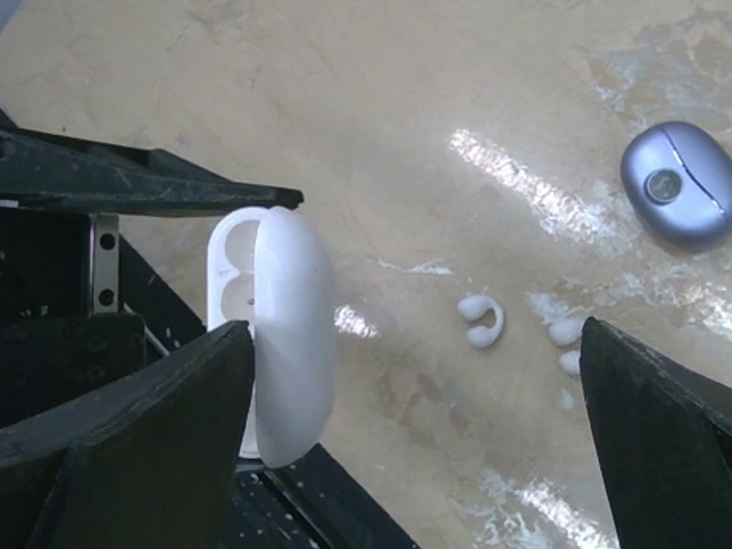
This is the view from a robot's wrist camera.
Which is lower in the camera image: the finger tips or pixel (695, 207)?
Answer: the finger tips
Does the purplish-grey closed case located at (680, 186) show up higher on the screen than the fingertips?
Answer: yes
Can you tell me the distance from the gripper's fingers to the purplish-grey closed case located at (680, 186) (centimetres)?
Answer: around 19 cm
